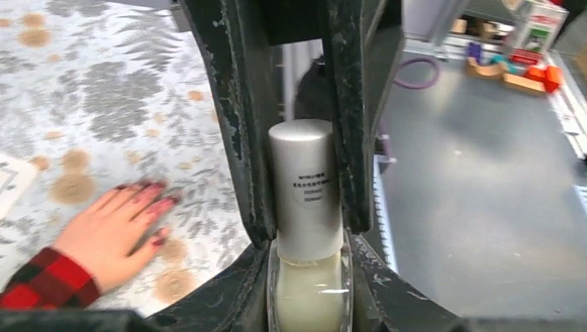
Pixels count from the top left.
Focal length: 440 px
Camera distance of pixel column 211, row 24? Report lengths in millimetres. 93
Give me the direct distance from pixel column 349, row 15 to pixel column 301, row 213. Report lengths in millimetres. 43
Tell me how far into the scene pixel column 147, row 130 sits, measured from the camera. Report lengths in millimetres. 591
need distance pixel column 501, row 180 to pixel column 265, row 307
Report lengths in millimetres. 632
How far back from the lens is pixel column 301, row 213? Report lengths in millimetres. 98
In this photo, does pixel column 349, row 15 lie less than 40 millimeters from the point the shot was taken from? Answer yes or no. No
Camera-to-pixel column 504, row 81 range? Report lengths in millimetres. 797
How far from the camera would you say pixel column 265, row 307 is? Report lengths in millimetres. 111
